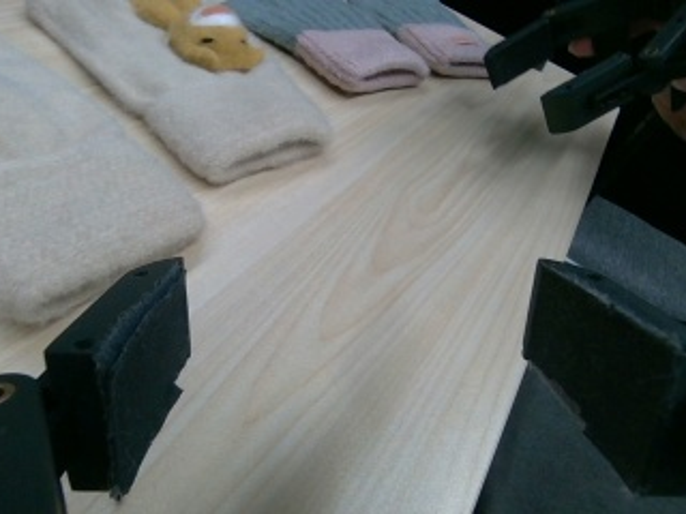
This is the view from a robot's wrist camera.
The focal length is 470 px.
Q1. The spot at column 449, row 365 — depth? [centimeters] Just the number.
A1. 17.2

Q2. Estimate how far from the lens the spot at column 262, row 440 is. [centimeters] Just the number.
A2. 13.4

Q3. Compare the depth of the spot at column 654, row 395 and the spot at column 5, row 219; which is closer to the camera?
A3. spot at column 654, row 395

